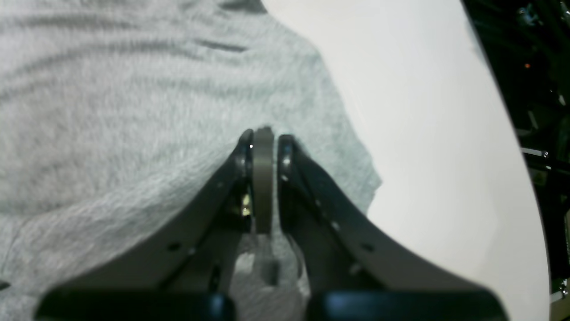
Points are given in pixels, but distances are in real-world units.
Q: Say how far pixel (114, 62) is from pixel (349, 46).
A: Around 21.8 cm.
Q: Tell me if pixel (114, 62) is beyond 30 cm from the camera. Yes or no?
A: No.
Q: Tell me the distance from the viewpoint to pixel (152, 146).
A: Around 17.5 cm.
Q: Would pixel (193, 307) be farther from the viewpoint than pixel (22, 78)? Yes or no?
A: No.
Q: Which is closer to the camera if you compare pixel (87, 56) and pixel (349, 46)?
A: Pixel (87, 56).
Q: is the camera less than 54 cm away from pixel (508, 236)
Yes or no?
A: Yes.
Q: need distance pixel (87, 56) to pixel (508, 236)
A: Around 39.7 cm.
